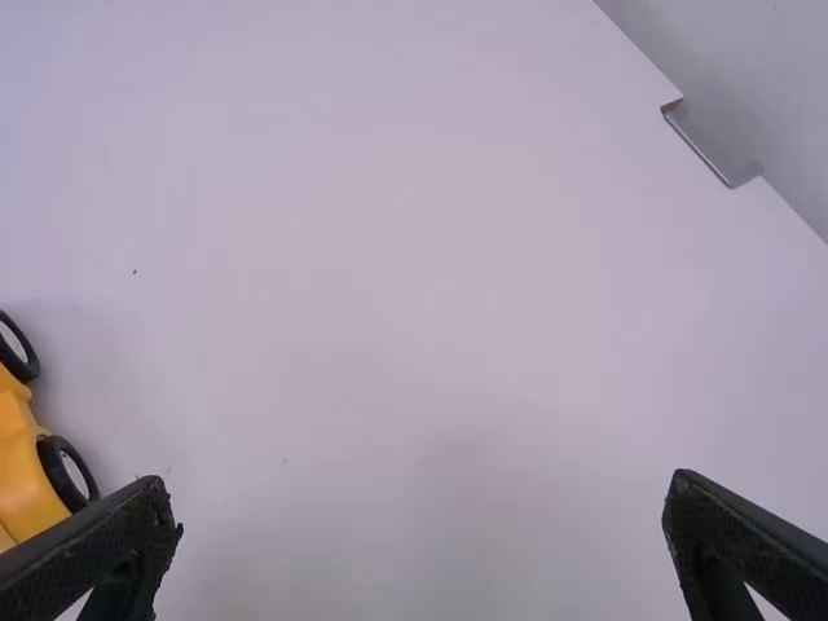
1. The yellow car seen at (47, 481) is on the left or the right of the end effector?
Left
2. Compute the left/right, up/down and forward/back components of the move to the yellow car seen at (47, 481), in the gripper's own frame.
Left by 9.6 cm, down by 2.2 cm and forward by 2.7 cm
